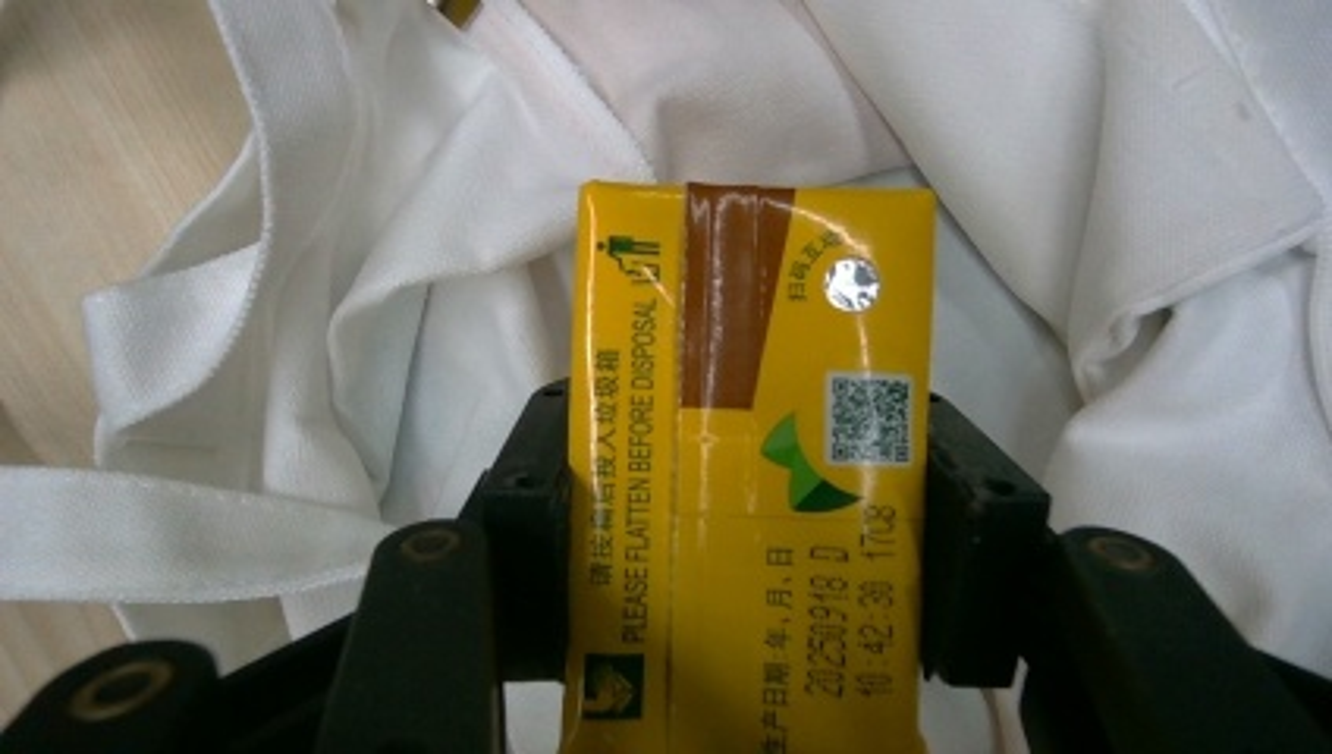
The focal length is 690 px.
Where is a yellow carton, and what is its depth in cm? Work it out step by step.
Position in the image: (752, 381)
Edges: (572, 467), (920, 474)
Apparent span = sqrt((920 - 572)**2 + (474 - 467)**2) = 348 px
Physical span ~ 3.8 cm
Distance from the camera = focal length * physical span / apparent span = 690 * 3.8 / 348 = 7.5 cm
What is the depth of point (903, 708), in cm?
7.4
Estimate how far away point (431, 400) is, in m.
0.172
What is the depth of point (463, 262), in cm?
14.4
